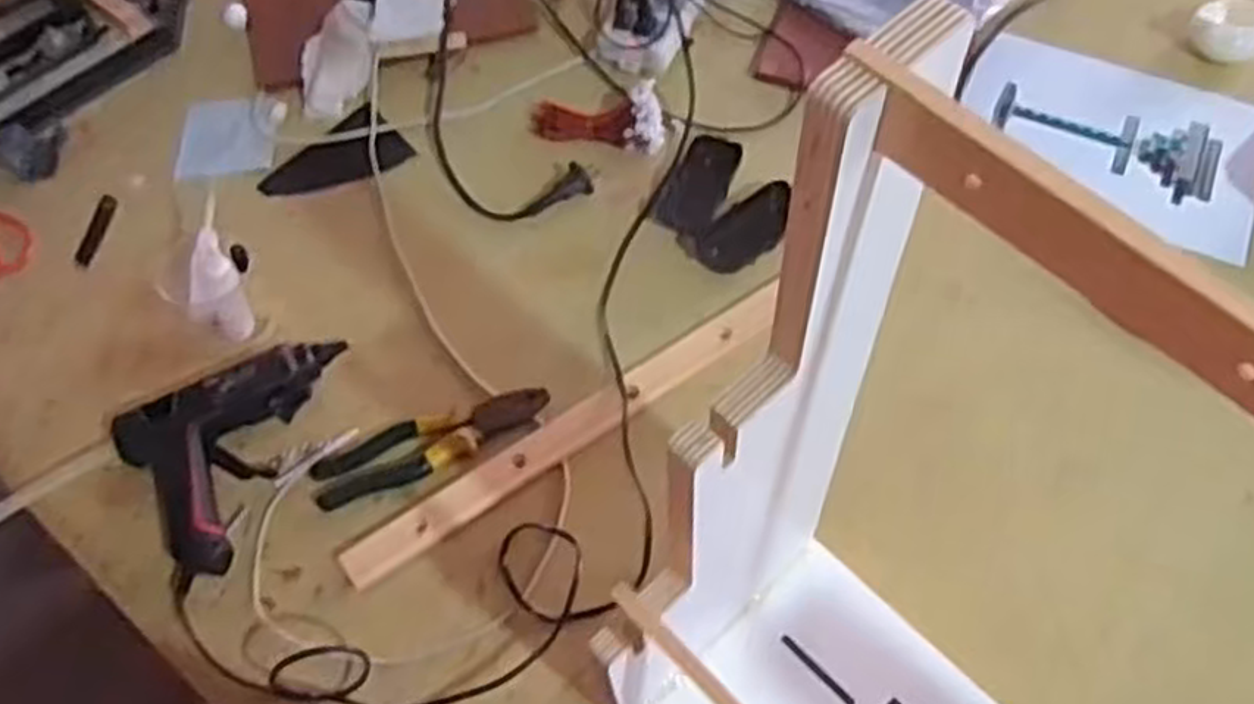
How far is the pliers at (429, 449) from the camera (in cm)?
81.9
